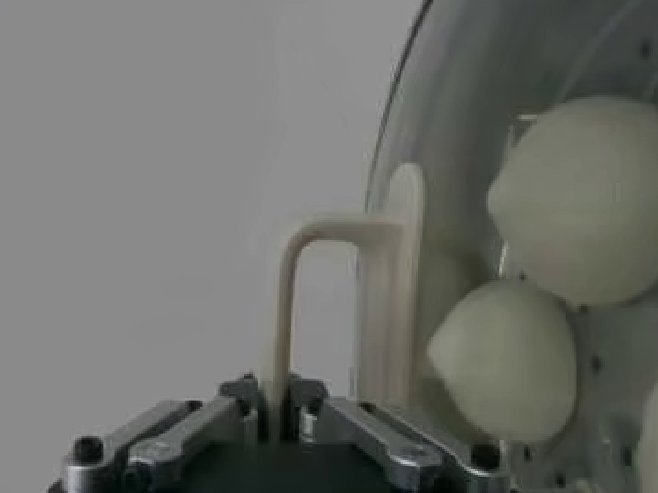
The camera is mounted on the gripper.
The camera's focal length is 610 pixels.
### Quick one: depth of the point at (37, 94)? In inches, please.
18.0 in

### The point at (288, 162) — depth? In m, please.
0.500 m

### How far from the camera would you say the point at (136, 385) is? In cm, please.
50.4 cm

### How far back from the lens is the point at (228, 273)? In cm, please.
50.7 cm

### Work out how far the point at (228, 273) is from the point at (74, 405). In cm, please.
17.7 cm

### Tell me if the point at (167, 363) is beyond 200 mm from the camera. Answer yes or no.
yes

